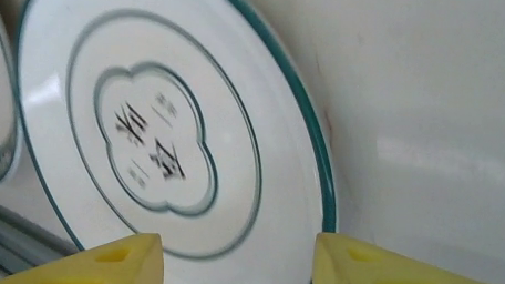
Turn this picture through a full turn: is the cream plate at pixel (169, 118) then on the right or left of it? left
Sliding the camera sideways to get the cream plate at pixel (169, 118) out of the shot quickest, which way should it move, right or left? right
